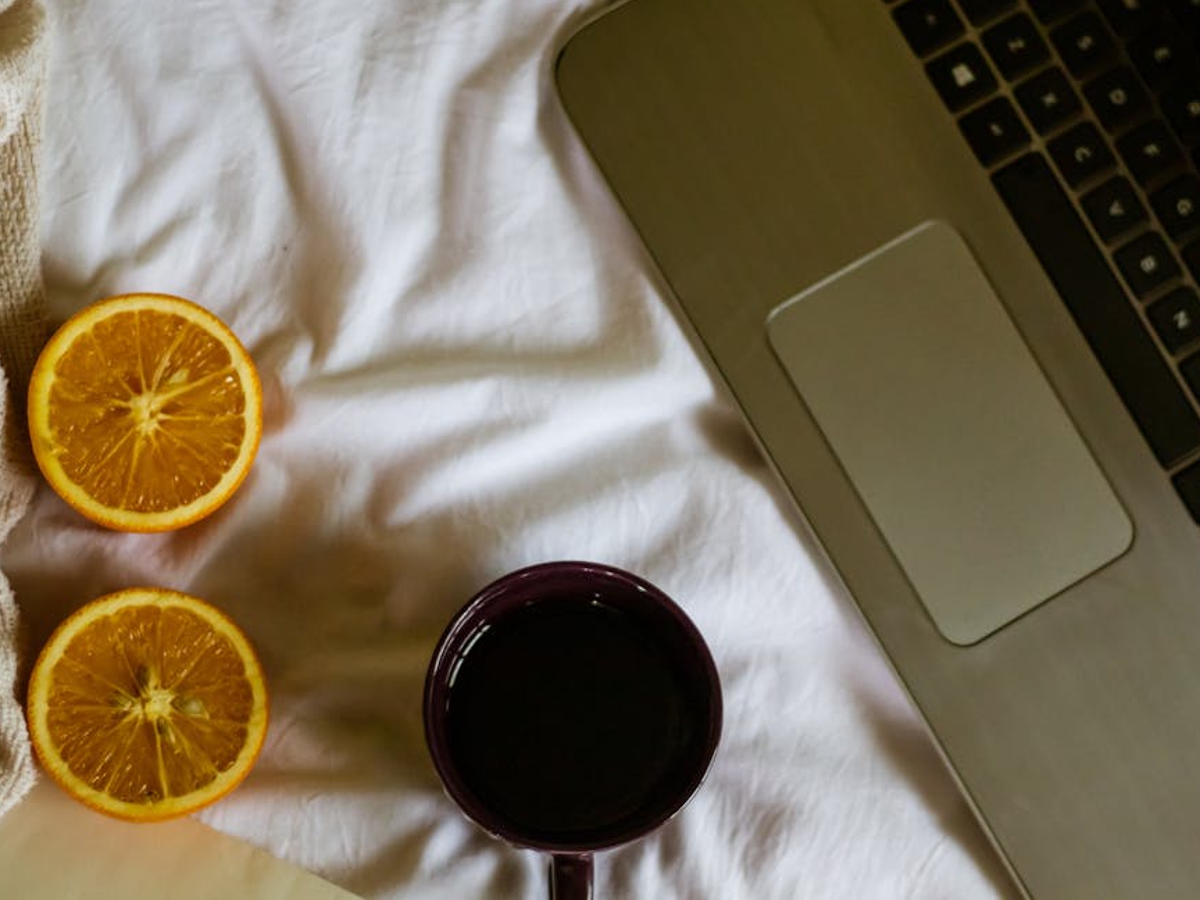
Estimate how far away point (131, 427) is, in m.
0.56
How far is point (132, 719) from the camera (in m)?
0.55
